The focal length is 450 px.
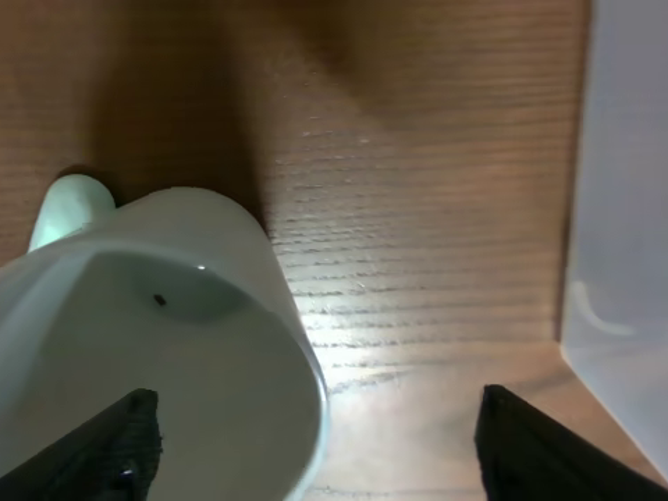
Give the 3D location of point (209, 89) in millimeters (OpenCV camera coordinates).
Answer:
(-40, -51, 141)

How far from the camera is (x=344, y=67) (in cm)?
14.5

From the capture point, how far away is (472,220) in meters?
0.172

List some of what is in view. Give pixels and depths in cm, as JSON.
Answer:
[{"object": "cup", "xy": [125, 350], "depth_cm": 14.0}]

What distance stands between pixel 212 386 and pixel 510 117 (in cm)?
13.4

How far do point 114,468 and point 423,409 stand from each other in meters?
0.154

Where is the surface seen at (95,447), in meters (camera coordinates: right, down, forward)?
(-0.037, 0.031, 0.068)

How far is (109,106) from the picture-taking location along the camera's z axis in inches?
5.44

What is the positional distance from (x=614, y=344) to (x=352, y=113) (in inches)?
6.15

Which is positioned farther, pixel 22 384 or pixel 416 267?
pixel 416 267

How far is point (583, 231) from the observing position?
0.181 meters

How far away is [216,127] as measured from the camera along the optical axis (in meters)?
0.146

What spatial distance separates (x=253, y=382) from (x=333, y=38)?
10.9cm

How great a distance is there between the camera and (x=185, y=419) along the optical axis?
12.7cm

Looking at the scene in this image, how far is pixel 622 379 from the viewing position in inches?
8.42

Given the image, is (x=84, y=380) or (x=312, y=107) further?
(x=312, y=107)

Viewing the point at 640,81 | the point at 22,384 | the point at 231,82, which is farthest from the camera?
the point at 640,81

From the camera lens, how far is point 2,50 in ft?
0.419
